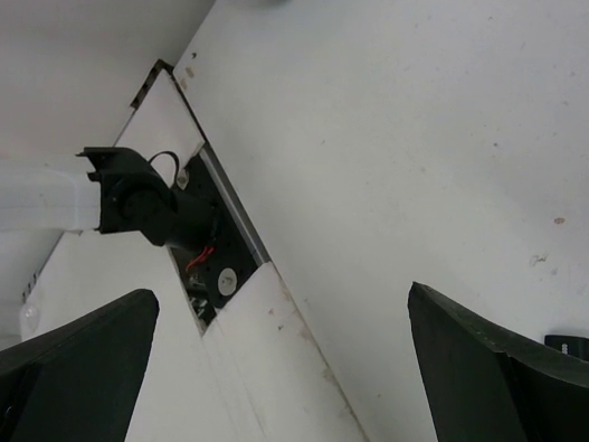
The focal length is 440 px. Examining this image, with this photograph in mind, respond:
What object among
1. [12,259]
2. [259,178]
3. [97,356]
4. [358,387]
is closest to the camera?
[97,356]

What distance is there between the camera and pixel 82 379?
0.098m

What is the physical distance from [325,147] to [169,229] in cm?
17.9

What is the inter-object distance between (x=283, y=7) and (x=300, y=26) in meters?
0.047

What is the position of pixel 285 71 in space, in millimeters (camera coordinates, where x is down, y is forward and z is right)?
(-164, 490, -10)

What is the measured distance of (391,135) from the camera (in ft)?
1.242

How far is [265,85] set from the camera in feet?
1.671

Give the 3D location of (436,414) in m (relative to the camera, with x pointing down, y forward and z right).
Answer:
(0.054, 0.120, 0.040)

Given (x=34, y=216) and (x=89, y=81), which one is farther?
(x=89, y=81)

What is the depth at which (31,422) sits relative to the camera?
3.12 inches

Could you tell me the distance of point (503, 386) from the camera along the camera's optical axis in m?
0.080

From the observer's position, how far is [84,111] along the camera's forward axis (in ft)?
2.295

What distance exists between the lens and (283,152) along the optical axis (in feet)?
1.529

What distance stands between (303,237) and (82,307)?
0.482 m

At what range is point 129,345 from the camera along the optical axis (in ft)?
0.408

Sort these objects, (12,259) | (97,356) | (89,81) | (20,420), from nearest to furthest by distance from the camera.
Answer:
(20,420)
(97,356)
(89,81)
(12,259)

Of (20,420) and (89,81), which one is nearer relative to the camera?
(20,420)

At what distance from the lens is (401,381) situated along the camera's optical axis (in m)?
0.326

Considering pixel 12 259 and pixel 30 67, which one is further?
pixel 12 259

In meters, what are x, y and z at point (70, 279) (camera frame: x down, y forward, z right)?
(0.102, 0.772, -0.393)

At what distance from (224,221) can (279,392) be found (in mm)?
200

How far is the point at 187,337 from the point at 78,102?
0.417 meters

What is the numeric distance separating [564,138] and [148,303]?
27.8 cm
